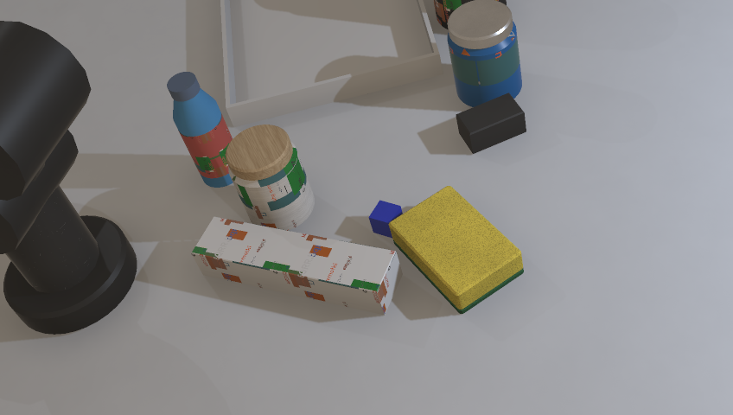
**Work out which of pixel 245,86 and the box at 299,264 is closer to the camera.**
the box at 299,264

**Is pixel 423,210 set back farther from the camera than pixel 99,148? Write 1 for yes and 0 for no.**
0

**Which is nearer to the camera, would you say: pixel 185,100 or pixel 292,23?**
pixel 185,100

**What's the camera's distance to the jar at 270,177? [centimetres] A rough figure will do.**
88 centimeters

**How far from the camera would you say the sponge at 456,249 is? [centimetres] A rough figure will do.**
84 centimeters

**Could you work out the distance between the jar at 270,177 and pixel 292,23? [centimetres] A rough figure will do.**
35 centimeters

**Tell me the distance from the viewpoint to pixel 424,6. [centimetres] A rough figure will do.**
114 centimeters

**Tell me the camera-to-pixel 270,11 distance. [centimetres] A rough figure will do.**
119 centimeters

